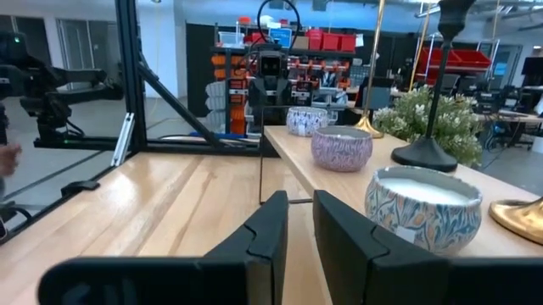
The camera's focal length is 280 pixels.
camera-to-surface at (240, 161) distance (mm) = 726
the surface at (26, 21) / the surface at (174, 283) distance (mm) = 5528
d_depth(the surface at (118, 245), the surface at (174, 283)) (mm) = 341
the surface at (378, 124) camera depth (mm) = 495
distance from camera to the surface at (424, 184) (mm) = 180
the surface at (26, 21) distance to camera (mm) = 3890
